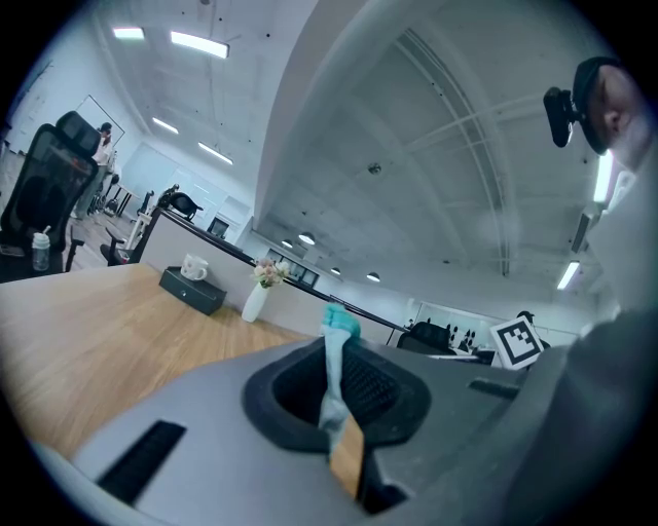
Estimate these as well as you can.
Quick one: the box near [192, 291] nearer the lens than the vase near [255, 301]? Write 1 for yes and 0 for no. 1
Work out how far the point at [414, 243] is from the camera's viewpoint. Approximately 4.40 metres
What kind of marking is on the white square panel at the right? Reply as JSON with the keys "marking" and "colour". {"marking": "blocky square fiducial-style pattern", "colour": "black"}
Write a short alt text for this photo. Fisheye view of an office with a wooden desk holding a mug, a dark box and a vase of flowers, with gripper hardware in the foreground.
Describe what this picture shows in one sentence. A wide-angle camera looks across a wooden desk in a bright office with chairs and ceiling lights, while a person wearing a dark cap leans in at the upper right.
